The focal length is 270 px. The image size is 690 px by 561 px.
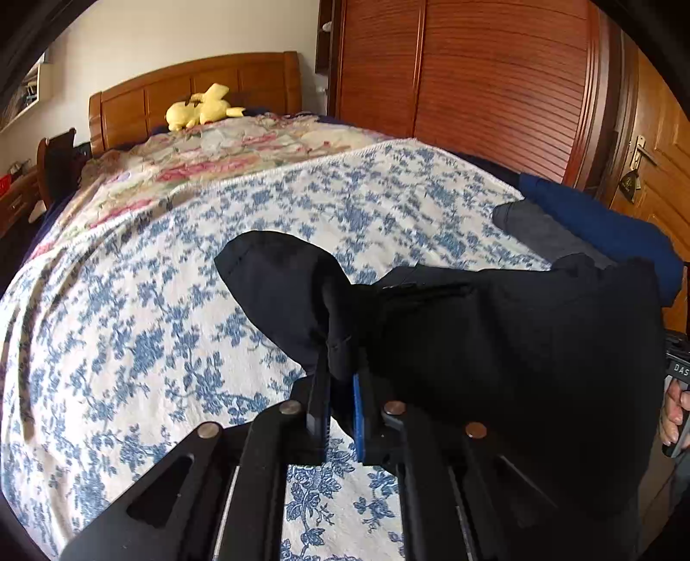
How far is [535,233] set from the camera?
13.79 inches

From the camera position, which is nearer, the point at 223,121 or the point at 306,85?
the point at 223,121

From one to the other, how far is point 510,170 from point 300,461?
31.70 inches

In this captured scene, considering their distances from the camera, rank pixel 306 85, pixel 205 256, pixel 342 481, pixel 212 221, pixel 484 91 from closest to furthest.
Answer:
pixel 342 481 → pixel 205 256 → pixel 212 221 → pixel 484 91 → pixel 306 85

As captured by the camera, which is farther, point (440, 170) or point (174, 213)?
point (440, 170)

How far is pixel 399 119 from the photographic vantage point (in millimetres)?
984

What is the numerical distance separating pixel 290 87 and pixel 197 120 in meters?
0.699

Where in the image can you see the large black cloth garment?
[496,337]

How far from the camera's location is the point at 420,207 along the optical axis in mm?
483

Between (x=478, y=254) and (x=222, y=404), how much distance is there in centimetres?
40.2

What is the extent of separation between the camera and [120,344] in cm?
22.7

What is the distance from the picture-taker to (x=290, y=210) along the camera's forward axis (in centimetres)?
46.6

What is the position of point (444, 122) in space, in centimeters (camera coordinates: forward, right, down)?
(79.3, 37.7, -60.8)

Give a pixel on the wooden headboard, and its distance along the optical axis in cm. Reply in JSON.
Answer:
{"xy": [194, 86], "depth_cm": 108.1}

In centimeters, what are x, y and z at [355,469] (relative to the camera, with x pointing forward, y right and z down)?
(15.9, 0.9, 13.3)

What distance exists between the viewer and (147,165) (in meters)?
0.788

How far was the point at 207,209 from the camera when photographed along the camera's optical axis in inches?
18.50

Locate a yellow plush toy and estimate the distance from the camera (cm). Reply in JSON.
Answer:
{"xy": [201, 110], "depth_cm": 108.2}

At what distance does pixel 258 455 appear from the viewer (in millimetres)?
55

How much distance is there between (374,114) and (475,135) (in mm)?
602
